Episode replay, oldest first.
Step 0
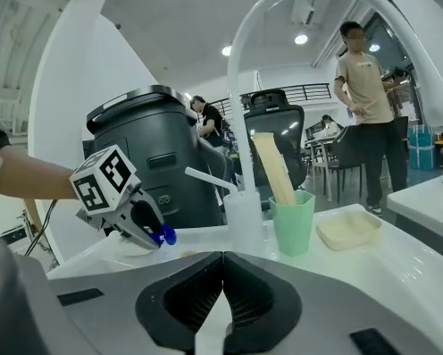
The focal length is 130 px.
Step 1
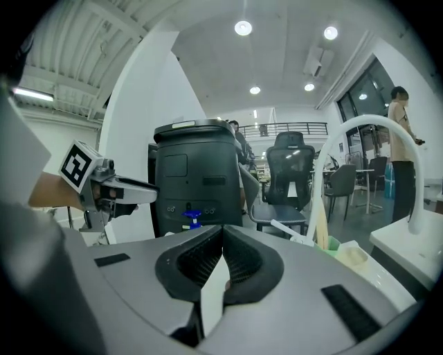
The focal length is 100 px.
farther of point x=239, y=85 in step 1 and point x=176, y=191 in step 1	Point x=239, y=85 in step 1.
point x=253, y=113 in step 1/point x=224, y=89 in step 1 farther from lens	Point x=253, y=113 in step 1.
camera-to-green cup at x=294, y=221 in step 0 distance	17.1 centimetres.
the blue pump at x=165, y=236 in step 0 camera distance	24.5 centimetres.
